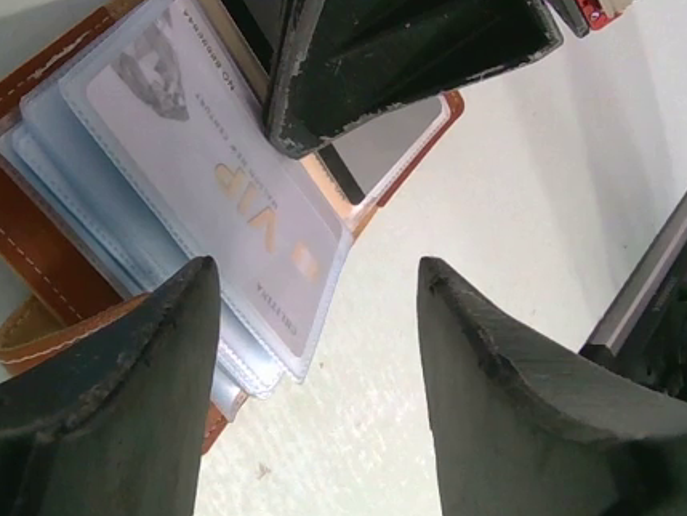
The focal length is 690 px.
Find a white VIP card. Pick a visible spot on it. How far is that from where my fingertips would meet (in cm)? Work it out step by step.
Where the fingertips would meet: pixel (316, 272), depth ≈ 14.9 cm
White VIP card: pixel (157, 95), depth ≈ 16.7 cm
Forward = object depth - fingertip depth = 16.7 - 14.9 = 1.8 cm
Right of the fingertips ≈ -3.9 cm
Down from the fingertips ≈ -4.1 cm
Distance = sqrt(forward^2 + right^2 + down^2) = sqrt(1.8^2 + (-3.9)^2 + (-4.1)^2) = 5.9 cm
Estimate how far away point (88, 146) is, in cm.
15.5
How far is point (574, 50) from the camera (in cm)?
33.7
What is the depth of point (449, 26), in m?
0.16
